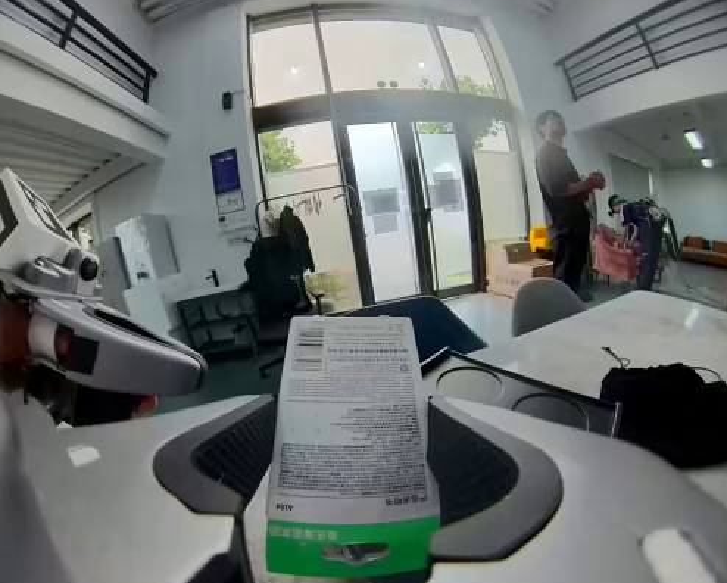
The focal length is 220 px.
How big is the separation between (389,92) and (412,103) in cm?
30.8

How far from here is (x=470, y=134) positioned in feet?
7.62

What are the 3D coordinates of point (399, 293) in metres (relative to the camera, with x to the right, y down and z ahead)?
(0.437, 0.026, 2.678)

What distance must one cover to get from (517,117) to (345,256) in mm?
3024

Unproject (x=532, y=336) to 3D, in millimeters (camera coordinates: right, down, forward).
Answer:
(381, 101, 433)

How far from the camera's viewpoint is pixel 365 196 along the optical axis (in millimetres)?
2378

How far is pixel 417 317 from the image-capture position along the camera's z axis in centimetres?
56.8

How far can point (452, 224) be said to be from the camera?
101.49 inches

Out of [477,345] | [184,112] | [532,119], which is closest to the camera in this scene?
[477,345]

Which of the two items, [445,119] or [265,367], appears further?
[445,119]

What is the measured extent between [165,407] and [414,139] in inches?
143.38

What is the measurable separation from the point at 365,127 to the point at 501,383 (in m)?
2.79

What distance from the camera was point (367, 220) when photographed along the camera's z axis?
2435 millimetres

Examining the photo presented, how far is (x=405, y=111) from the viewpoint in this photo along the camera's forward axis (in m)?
2.17

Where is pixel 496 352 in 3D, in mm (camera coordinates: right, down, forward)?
(273, 124, 411)

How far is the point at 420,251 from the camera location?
257.1 cm

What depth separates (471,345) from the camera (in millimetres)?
523

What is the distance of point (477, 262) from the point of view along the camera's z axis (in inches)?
105.07

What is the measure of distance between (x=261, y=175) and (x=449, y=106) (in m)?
2.41

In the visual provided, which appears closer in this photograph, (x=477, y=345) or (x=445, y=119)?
(x=477, y=345)

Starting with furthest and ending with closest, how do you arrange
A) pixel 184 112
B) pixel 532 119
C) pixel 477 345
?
pixel 532 119 → pixel 184 112 → pixel 477 345

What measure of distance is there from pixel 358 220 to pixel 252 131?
1.52 metres
